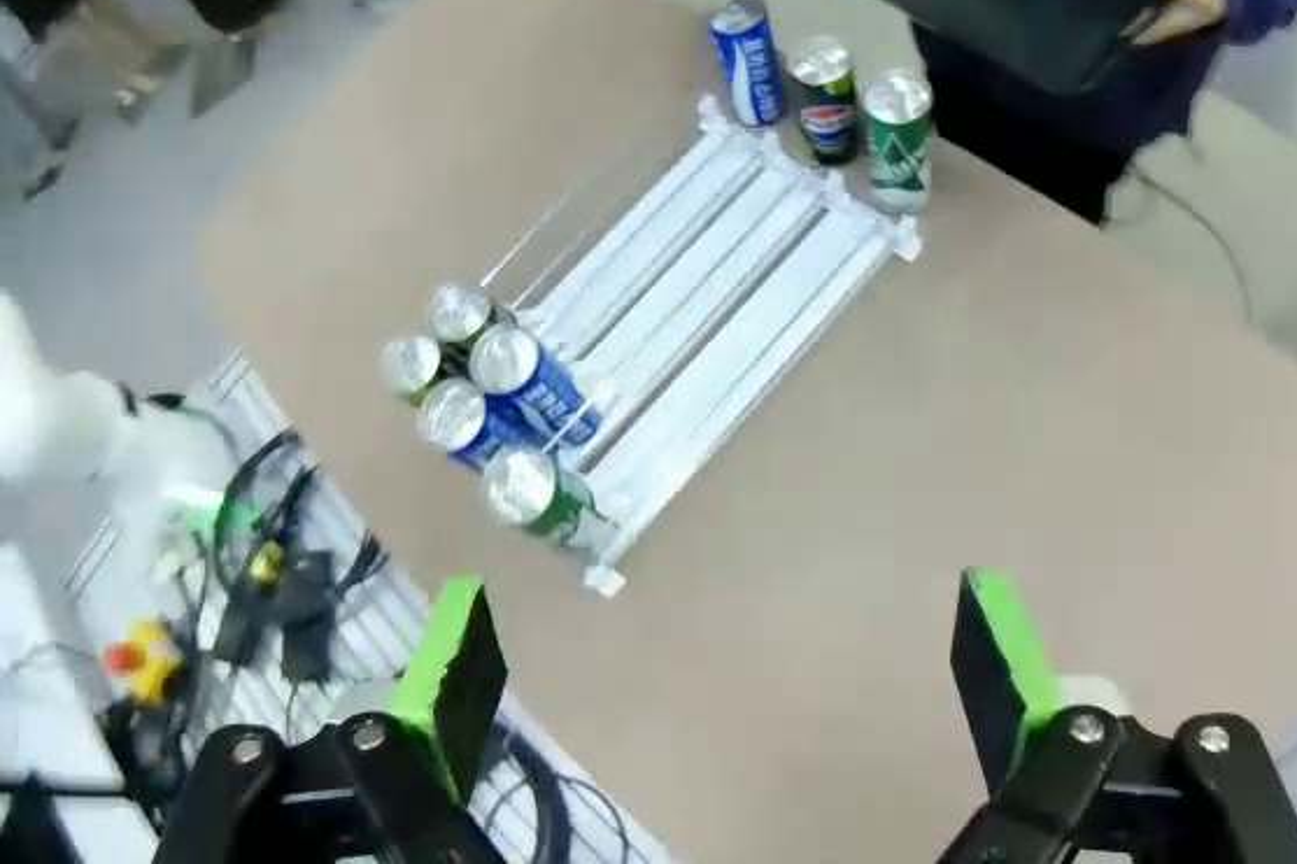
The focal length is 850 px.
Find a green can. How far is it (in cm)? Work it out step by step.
Pixel: (897, 101)
Edges: (867, 140), (930, 140)
Size in the image = 930 - 867 = 63 px
Actual size: about 4.8 cm
Distance from the camera = focal length * actual size / size in the image = 850 * 4.8 / 63 = 64.8 cm
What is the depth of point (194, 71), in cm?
257.1
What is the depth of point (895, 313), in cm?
67.9
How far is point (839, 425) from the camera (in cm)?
64.9
